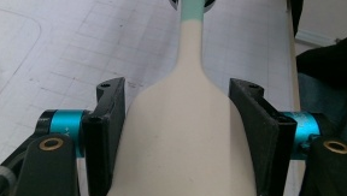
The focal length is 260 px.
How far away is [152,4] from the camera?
1.064 feet

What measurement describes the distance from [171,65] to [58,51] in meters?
0.119

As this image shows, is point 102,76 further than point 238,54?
No

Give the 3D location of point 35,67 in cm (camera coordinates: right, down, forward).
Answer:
(-13.6, -3.0, 24.5)

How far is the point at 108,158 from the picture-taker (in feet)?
0.245

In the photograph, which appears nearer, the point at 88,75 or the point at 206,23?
the point at 88,75

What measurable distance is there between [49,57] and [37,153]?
219mm

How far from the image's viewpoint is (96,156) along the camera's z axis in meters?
0.075

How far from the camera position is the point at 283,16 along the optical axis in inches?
13.92

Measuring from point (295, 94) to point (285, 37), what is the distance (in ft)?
0.263

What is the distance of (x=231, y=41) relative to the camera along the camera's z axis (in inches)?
12.22

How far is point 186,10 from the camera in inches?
5.58

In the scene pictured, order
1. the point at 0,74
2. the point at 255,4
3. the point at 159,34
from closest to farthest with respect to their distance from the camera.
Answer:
1. the point at 0,74
2. the point at 159,34
3. the point at 255,4

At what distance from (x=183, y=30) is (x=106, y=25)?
19.2 cm

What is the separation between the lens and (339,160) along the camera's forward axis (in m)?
0.067

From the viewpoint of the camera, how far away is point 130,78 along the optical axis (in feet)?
0.844

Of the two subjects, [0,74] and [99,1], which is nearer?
[0,74]

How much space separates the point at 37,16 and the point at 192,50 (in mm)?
249

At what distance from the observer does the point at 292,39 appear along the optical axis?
13.21 inches

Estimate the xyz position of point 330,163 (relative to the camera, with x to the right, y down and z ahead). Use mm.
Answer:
(37, 16, 66)

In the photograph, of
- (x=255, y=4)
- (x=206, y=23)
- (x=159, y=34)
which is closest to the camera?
(x=159, y=34)

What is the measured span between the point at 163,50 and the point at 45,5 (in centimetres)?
15.2

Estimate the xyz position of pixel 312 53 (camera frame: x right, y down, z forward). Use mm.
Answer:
(216, -70, 423)
